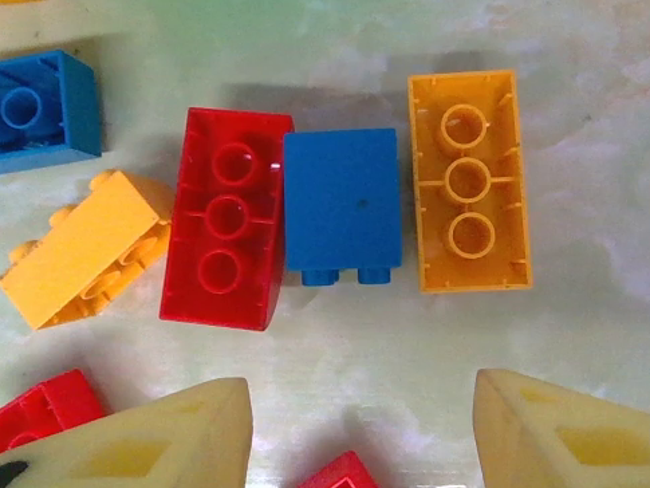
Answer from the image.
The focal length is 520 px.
Hey, can you tell whether the gripper is left or right of the long yellow brick at column 469, row 180 in this picture?
(A) left (B) right
A
Can you confirm whether the gripper is to the right of the long red brick at column 229, row 217?
(A) Yes (B) No
A
Name the horizontal direction in the image that the small yellow brick at column 87, row 248 should be moved to align with the gripper.
(A) left (B) right
B
The blue brick at column 342, row 205 is where the small yellow brick at column 87, row 248 has to end up. Which way does it move, left or right?
(A) right (B) left
A
